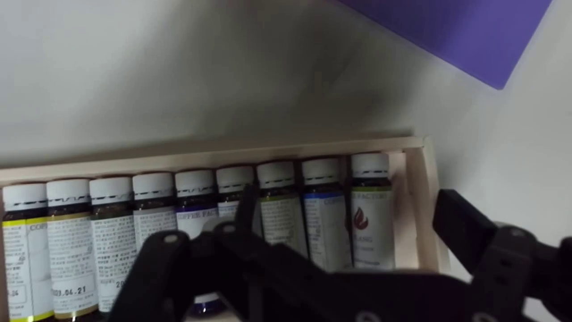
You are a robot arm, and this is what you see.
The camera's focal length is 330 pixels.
**How far into the scene is the spot at (535, 112), counting from the camera in centimeters?**
21.7

**How do the spot at (135, 291) and the spot at (60, 150) compare, which is closer to the camera?**
spot at (135, 291)

**The spot at (384, 99) or the end bottle at (372, 219): which one is farther away from the camera?**
spot at (384, 99)

**Estimate depth: the spot at (178, 82). Give it in centimeters.**
21.1

